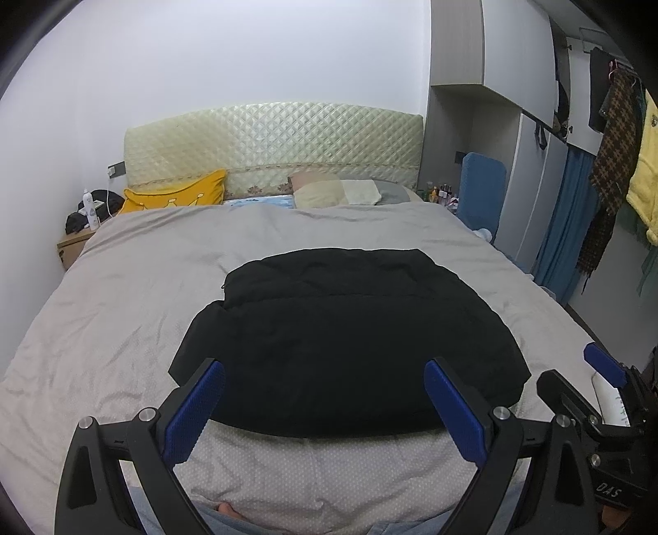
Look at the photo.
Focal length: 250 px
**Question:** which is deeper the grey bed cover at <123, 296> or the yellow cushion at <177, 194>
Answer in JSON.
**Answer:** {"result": "yellow cushion"}

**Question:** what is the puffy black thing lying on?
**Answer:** the bed

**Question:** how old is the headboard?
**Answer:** i can't tell its age from the photo.

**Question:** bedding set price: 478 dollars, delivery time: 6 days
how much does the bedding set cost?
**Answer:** 478 dollars

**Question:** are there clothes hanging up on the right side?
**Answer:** yes, several clothes are hanging there.

